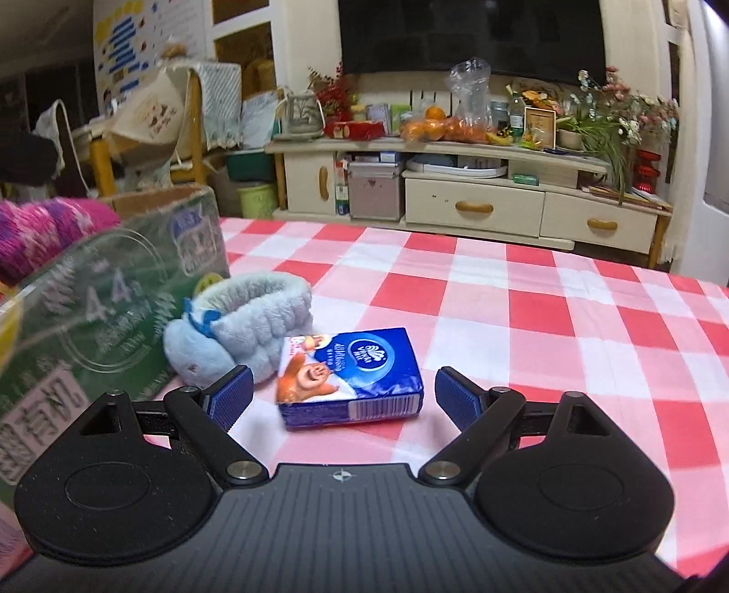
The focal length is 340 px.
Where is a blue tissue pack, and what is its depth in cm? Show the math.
Pixel: (355, 375)
Endpoints: (277, 384), (418, 370)
Apparent size = sqrt((418 - 277)^2 + (384 - 370)^2) = 142 px
Actual size: about 6.8 cm
Distance = focal length * actual size / apparent size = 340 * 6.8 / 142 = 16.3 cm
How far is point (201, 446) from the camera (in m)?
0.065
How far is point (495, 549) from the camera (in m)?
0.037
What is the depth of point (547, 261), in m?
0.296
